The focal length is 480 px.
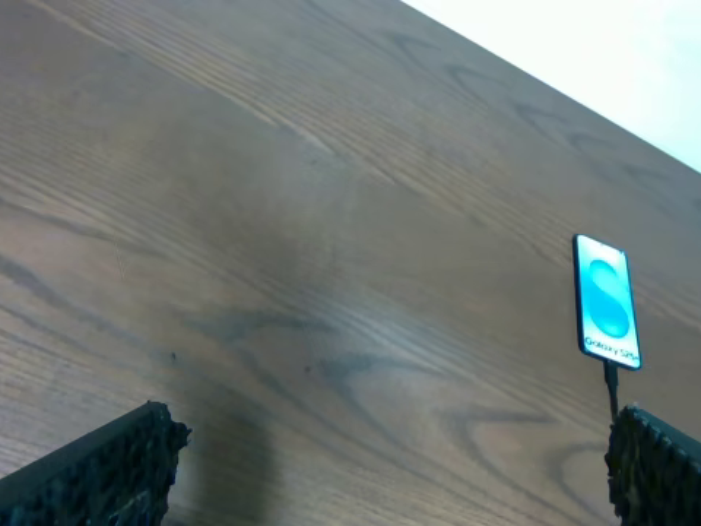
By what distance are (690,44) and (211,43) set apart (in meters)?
0.616

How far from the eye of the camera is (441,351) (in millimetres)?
412

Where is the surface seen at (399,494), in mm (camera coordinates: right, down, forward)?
(36, 169, 342)

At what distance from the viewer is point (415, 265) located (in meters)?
0.450

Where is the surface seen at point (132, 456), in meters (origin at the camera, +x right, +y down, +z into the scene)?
(-0.037, 0.033, 0.084)

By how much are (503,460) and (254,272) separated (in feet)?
0.837

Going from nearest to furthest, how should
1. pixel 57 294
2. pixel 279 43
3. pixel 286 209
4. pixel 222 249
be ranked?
pixel 57 294, pixel 222 249, pixel 286 209, pixel 279 43

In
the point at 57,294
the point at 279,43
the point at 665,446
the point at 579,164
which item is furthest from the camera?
the point at 579,164

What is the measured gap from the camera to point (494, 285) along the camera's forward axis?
46.9 cm

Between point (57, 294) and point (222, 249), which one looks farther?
point (222, 249)

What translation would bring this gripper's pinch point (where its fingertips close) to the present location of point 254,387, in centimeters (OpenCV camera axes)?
(-7.7, 5.6, 25.5)

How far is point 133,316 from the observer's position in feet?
1.148

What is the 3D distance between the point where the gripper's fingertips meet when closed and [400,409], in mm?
293

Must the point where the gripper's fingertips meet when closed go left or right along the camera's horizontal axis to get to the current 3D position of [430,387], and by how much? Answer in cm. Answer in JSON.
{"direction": "right", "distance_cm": 5.8}

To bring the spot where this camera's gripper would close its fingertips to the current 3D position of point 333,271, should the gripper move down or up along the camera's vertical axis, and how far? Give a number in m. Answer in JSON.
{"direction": "up", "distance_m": 0.027}

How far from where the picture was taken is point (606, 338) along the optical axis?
47.2cm

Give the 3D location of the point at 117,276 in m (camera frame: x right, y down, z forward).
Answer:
(-0.167, 0.010, 0.360)

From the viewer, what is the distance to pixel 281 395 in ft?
1.157

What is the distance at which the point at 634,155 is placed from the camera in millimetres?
684

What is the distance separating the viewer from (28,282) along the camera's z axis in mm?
340

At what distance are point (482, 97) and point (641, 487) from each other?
621 mm

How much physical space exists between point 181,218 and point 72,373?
139 mm

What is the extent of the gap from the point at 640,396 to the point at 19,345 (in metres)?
0.530

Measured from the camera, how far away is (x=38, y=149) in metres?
0.390

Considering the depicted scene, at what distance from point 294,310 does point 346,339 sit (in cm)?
4.9

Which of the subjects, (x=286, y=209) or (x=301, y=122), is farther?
(x=301, y=122)
